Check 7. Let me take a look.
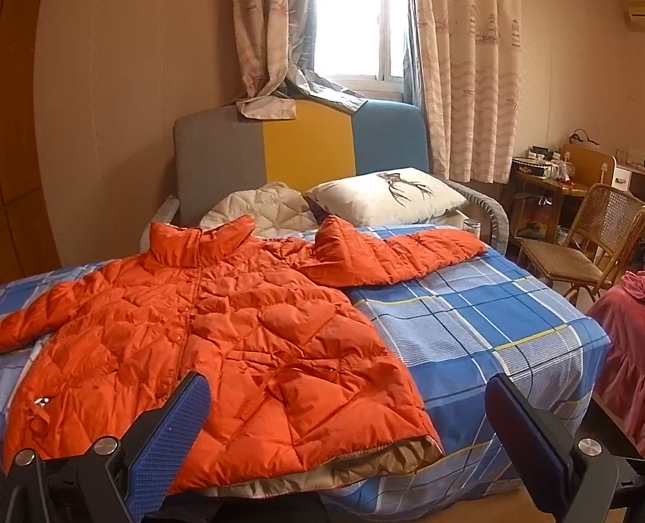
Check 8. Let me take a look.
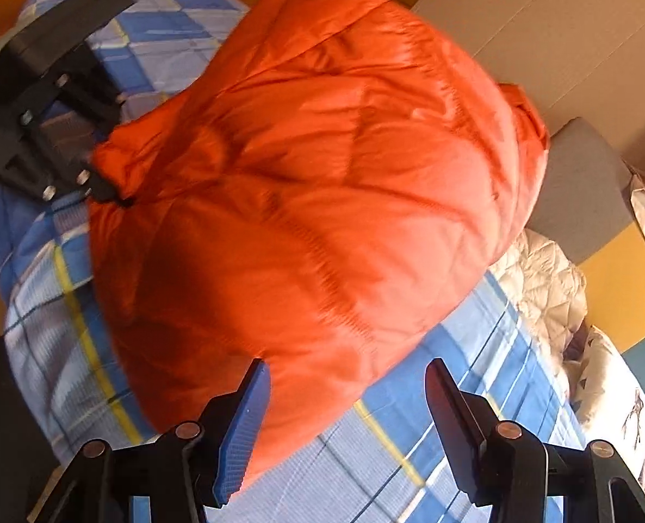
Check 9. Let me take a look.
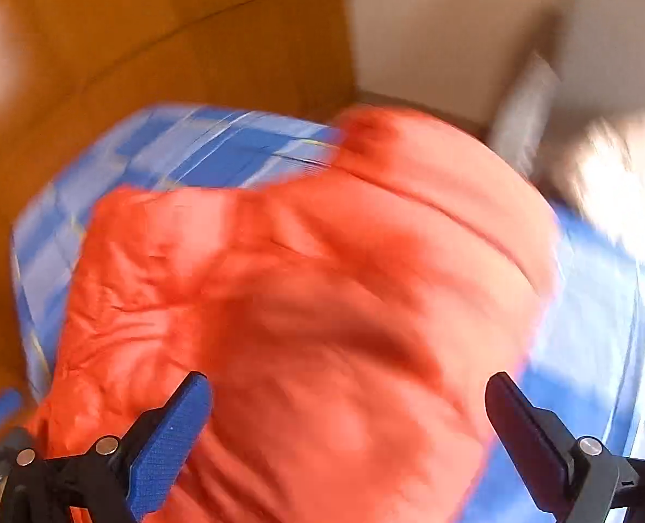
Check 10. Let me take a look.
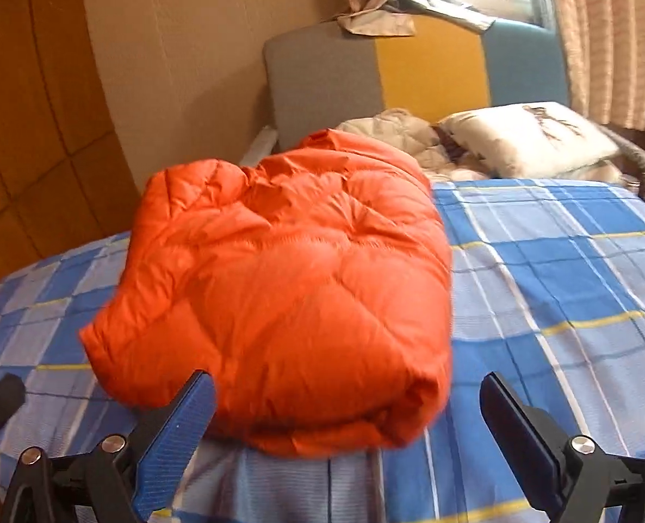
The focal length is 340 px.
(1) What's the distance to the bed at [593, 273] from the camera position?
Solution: about 0.32 metres
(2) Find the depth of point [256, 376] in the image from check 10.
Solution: about 0.15 metres
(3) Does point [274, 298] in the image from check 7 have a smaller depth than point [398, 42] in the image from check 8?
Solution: no
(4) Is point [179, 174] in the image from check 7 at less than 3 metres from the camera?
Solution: yes
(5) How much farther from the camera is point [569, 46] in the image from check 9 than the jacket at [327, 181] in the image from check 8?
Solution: 0.38 metres
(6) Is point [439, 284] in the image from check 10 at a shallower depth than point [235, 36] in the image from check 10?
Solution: yes
